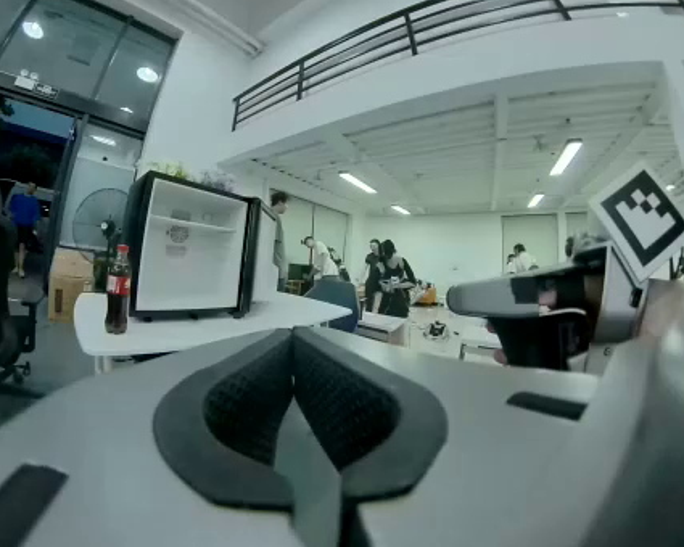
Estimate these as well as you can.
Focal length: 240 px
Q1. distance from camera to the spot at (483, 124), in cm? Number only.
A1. 237.6

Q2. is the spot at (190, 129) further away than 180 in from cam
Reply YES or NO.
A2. NO

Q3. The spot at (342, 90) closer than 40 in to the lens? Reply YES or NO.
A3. NO

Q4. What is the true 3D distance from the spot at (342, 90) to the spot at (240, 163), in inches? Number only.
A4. 95.3

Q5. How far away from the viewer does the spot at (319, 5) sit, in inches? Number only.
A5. 93.3

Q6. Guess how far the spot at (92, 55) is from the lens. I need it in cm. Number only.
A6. 136.2

